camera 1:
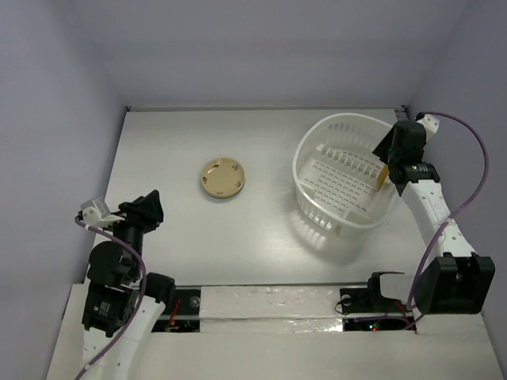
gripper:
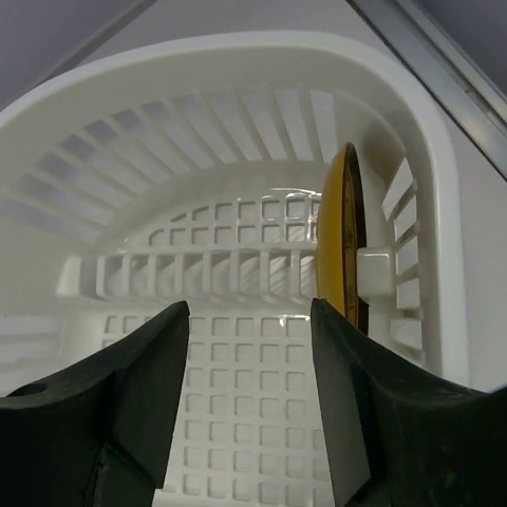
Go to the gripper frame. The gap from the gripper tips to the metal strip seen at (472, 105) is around thirty-one centimetres.
